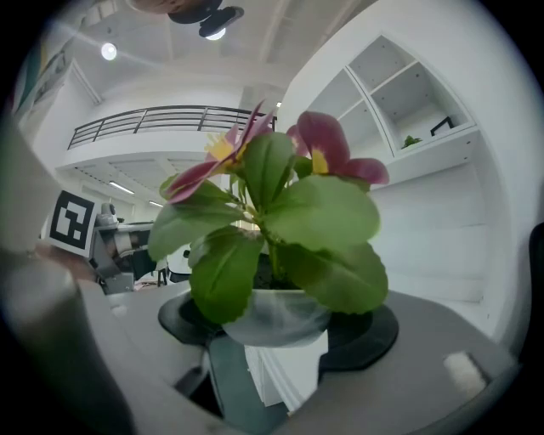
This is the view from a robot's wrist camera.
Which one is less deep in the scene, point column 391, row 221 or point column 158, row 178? Point column 391, row 221
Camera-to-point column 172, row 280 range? 0.891 m
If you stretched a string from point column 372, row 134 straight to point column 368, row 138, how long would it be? 0.035 m
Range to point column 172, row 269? 0.906 m
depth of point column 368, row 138 0.566 m
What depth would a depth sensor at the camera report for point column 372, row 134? 0.536 m
